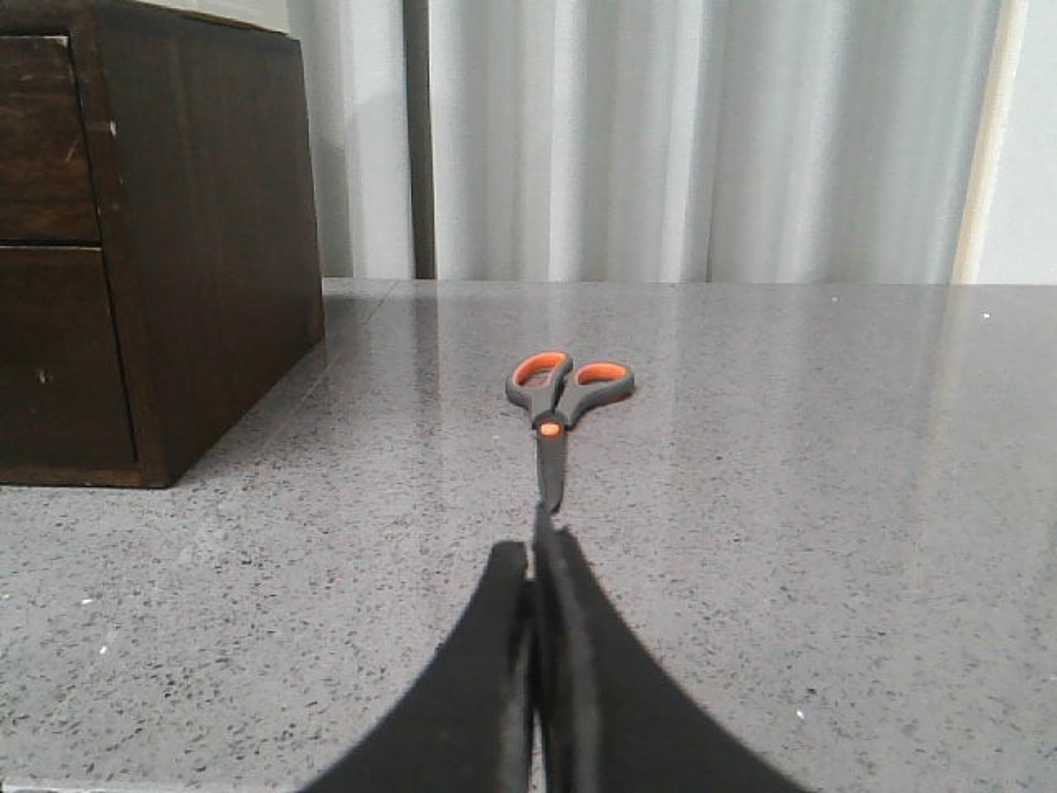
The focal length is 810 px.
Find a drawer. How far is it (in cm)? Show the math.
Location: (45, 182)
Opposite edges: (49, 37), (49, 240)
Span in the image = 240 − 37 = 203 px
Real span ≈ 7.8 cm
Depth = focal length × real span / span in the image = 810 × 7.8 / 203 = 31.1 cm
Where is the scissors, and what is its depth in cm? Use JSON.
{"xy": [555, 395], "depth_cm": 48.5}
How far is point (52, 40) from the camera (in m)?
0.313
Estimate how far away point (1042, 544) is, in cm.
33.9
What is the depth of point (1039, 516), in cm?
36.2
